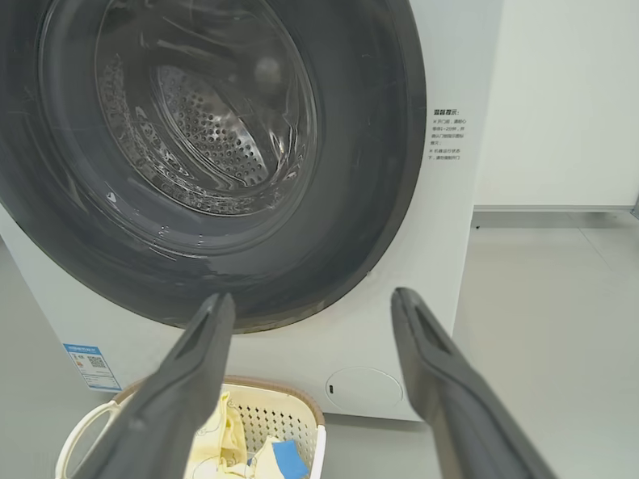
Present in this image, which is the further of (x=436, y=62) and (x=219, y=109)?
(x=219, y=109)

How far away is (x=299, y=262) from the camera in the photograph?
0.429 m

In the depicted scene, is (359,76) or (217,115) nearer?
(359,76)

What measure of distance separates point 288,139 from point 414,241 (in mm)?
171

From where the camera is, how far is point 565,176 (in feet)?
3.401

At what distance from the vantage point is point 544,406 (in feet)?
2.075

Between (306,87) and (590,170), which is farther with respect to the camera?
(590,170)

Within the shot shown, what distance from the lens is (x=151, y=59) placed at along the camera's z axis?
0.413 meters

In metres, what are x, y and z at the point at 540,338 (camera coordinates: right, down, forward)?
(0.419, 0.188, 0.764)

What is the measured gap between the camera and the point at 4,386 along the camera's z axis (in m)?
0.731

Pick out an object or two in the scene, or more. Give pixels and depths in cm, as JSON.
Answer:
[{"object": "perforated steel drum", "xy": [203, 146], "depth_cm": 46.6}]

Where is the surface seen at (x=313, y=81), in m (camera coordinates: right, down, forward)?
(-0.005, -0.138, 0.354)

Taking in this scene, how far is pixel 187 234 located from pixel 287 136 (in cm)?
18.5

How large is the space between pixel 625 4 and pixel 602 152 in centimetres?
32.5

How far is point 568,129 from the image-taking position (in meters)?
0.979

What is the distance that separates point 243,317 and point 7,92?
0.341 m

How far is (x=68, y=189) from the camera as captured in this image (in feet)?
1.501

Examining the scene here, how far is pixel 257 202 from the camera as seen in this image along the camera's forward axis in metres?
0.471
